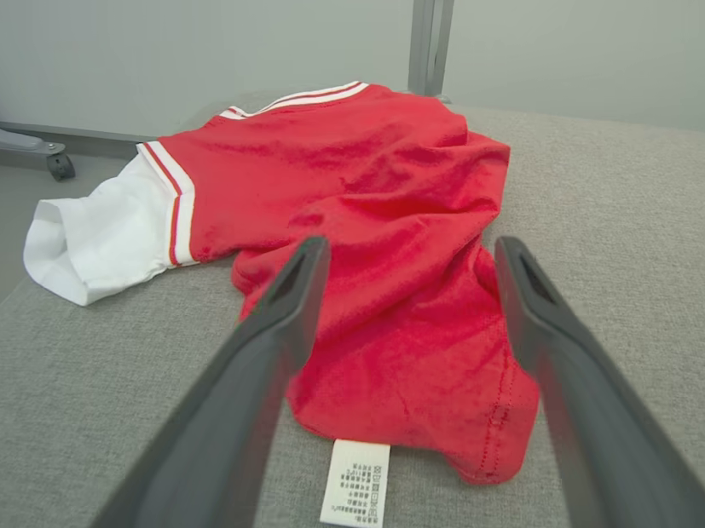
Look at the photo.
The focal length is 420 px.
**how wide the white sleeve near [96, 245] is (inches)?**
3.9 in

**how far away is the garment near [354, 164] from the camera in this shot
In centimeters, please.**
28.7 cm

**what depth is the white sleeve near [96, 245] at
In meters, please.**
0.262 m

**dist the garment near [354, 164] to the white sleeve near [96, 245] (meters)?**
0.174 m

